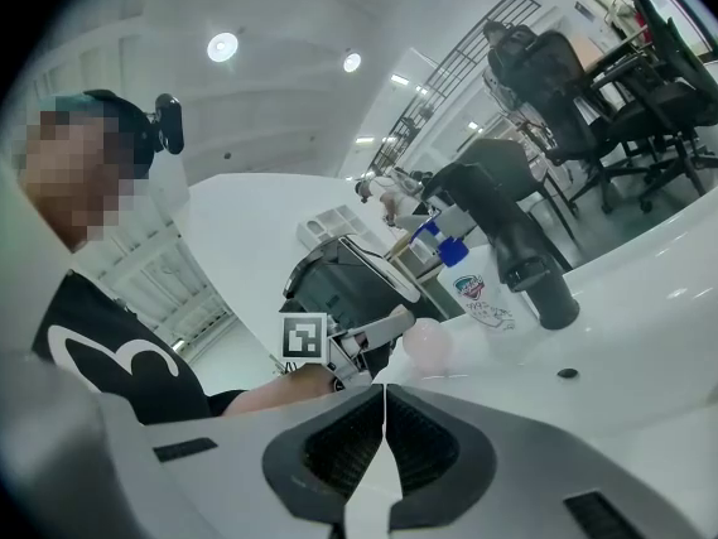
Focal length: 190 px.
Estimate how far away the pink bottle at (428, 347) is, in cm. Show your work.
Real size ~ 8.2 cm
Endpoints: (403, 347), (453, 347)
Size in the image = 453 - 403 = 50 px
Depth = focal length * real size / size in the image = 190 * 8.2 / 50 = 31.2 cm
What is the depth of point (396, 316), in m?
0.28
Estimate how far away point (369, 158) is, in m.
6.53
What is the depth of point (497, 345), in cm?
21.5
